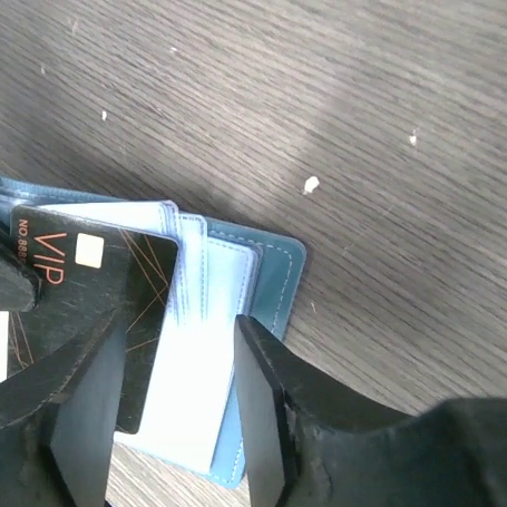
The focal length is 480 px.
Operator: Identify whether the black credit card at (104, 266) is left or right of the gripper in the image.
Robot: left
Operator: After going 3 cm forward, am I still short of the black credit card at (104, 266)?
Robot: no
